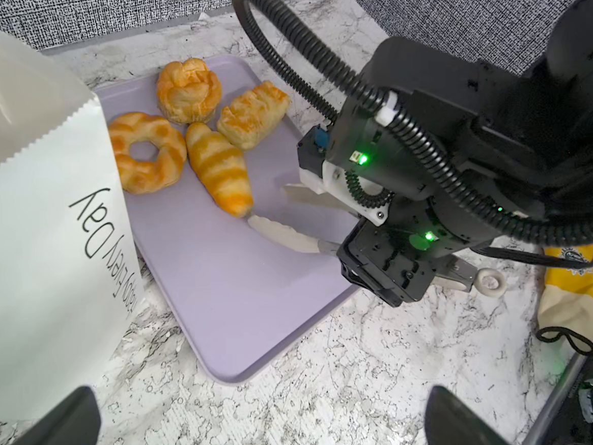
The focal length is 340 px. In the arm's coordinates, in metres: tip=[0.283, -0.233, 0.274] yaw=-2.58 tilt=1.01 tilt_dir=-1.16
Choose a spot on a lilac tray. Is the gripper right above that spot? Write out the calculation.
Lilac tray: at (249, 293)
Where the gripper would land: (187, 418)
Gap right in the picture ≈ 0.057 m
Gap up in the picture ≈ 0.113 m
Picture right, in the arm's axes = (cos(yaw), sin(yaw)) = (cos(-2.58), sin(-2.58)) = (-0.846, -0.533)
Picture up, in the arm's axes = (-sin(yaw), cos(yaw)) = (0.533, -0.846)
Move = gap right · picture right + gap up · picture up = 0.057 · (-0.846, -0.533) + 0.113 · (0.533, -0.846) = (0.012, -0.126) m
New position = tip + move = (0.283, -0.233) + (0.012, -0.126) = (0.295, -0.359) m
Length of the move = √(0.012² + (-0.126)²) = 0.127 m
Lined up (within 0.02 m)? 0.127 ≥ 0.02, so no
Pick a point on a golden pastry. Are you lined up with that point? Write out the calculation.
Golden pastry: at (188, 87)
Where the gripper would land: (187, 418)
Gap right in the picture ≈ -0.035 m
Gap up in the picture ≈ 0.340 m
Picture right, in the arm's axes = (cos(yaw), sin(yaw)) = (cos(-2.58), sin(-2.58)) = (-0.846, -0.533)
Picture up, in the arm's axes = (-sin(yaw), cos(yaw)) = (0.533, -0.846)
Move = gap right · picture right + gap up · picture up = -0.035 · (-0.846, -0.533) + 0.340 · (0.533, -0.846) = (0.211, -0.269) m
New position = tip + move = (0.283, -0.233) + (0.211, -0.269) = (0.494, -0.502) m
Length of the move = √(0.211² + (-0.269)²) = 0.342 m
Lined up (within 0.02 m)? 0.342 ≥ 0.02, so no
